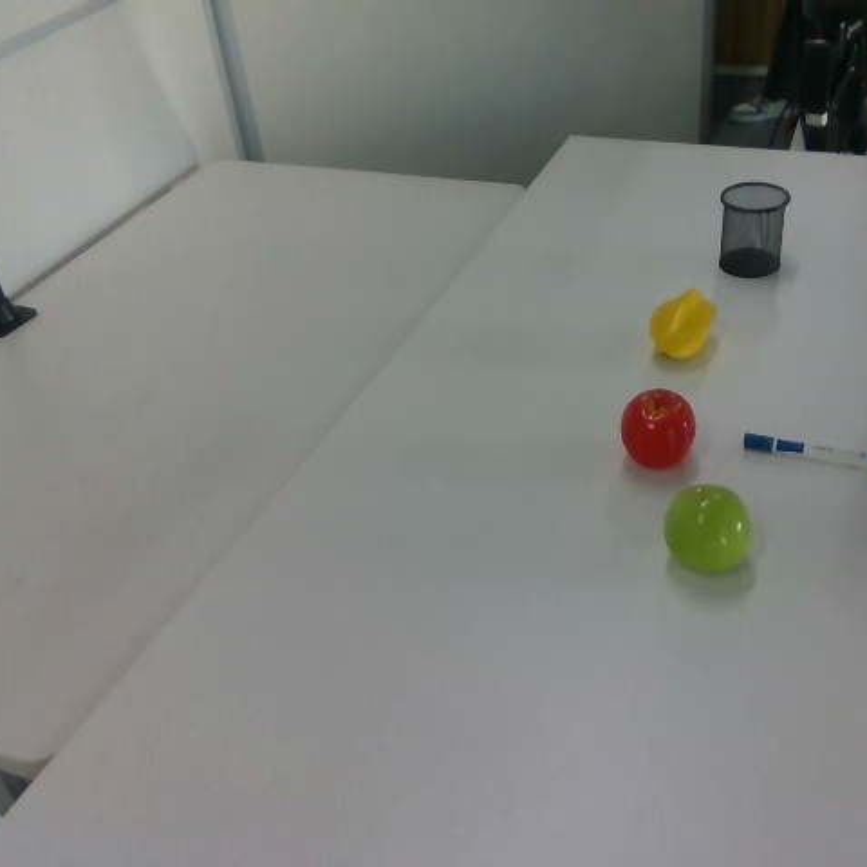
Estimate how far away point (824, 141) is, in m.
1.03
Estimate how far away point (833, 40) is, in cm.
99.2
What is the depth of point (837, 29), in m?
0.98
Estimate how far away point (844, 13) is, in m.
0.97
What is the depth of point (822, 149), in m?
1.03
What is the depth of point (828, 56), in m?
0.97
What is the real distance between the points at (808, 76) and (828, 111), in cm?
4.0
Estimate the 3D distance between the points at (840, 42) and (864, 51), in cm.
5.3
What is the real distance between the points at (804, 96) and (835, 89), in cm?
3.1
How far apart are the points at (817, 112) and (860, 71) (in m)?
0.10
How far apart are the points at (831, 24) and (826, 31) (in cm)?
0.8
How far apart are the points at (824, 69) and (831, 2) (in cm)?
6.0
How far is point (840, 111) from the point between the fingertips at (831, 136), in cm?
4.6
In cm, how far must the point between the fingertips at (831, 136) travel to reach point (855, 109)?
4.7
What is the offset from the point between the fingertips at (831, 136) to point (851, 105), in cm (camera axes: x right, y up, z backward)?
2.5, 3.5, -1.9
